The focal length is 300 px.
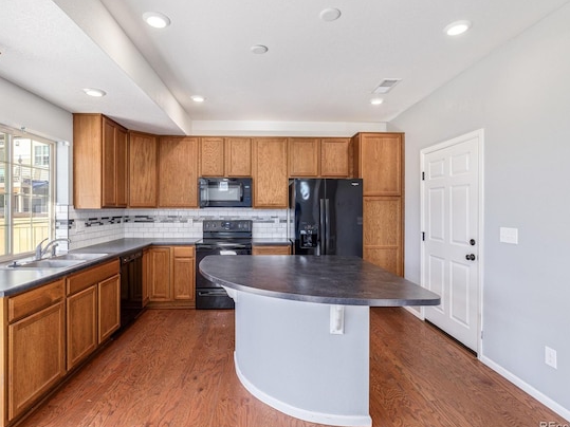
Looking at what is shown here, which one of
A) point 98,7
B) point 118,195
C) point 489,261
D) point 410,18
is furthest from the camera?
point 118,195

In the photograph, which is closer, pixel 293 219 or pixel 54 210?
pixel 54 210

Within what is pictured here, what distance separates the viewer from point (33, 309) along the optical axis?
183cm

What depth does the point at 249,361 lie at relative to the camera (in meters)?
2.21

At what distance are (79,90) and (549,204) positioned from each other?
3.67 metres

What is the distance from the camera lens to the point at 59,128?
9.62ft

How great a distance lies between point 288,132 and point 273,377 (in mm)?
3393

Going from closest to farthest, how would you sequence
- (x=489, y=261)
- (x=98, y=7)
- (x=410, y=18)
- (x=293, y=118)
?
(x=98, y=7)
(x=410, y=18)
(x=489, y=261)
(x=293, y=118)

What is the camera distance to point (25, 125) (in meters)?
2.50

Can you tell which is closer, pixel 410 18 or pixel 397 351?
pixel 410 18

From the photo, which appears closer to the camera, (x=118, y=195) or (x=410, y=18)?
(x=410, y=18)

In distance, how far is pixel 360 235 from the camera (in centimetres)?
398

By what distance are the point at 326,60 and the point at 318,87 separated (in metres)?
0.58

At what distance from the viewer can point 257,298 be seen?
2089 mm

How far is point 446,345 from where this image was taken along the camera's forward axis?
305 cm

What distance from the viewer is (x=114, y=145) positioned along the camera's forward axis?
3.49 m

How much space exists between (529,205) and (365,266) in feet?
4.09

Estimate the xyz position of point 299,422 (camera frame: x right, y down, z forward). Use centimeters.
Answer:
(9, 128, 188)

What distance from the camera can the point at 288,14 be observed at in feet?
6.59

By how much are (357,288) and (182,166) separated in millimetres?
3315

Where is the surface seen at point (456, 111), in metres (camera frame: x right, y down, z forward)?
(1.69, -1.01, 3.08)

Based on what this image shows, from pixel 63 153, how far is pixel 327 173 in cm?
325

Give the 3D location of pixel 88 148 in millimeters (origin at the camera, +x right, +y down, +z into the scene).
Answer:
(-2146, -710, 3182)
